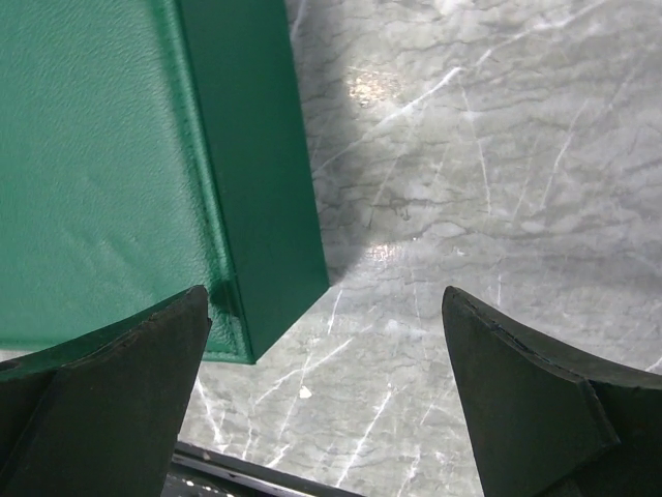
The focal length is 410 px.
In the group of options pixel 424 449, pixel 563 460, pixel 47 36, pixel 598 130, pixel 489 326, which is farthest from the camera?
pixel 424 449

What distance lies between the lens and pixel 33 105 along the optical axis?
0.156 m

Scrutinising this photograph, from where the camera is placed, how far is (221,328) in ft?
0.513

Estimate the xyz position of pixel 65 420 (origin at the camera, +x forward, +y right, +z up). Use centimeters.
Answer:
(7.3, -5.0, -3.2)

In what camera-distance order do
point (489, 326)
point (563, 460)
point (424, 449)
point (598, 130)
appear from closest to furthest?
point (563, 460), point (489, 326), point (598, 130), point (424, 449)

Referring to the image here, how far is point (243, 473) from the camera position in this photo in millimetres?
310

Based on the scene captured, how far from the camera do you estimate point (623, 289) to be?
0.187 m

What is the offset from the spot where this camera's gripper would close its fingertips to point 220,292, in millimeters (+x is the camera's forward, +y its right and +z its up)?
(3, -39, 1)

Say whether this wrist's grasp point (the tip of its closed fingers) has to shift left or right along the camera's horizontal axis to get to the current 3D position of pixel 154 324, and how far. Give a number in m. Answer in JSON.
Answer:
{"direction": "left", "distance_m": 0.043}

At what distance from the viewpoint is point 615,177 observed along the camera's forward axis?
176 mm

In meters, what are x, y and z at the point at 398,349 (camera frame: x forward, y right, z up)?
(0.235, 0.034, -0.060)

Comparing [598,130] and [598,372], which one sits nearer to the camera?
[598,372]

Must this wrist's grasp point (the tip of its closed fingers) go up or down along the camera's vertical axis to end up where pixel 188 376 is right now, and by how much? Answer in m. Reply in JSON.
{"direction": "down", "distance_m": 0.023}

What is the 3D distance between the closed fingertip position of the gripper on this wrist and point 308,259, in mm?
67

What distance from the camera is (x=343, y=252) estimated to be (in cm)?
23.0

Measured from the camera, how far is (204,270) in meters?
0.150

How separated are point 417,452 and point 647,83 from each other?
226 millimetres

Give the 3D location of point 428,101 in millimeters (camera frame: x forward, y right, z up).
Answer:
(194, 43, 69)

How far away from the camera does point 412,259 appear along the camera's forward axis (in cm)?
21.7

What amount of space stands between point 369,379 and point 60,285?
0.557 feet

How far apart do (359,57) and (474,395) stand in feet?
0.528

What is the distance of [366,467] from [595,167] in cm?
22.2

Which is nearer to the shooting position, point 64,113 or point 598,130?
point 64,113

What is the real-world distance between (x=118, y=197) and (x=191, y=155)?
0.037 meters

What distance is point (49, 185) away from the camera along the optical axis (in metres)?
0.164

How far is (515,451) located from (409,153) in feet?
0.481

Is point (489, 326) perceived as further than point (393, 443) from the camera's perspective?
No
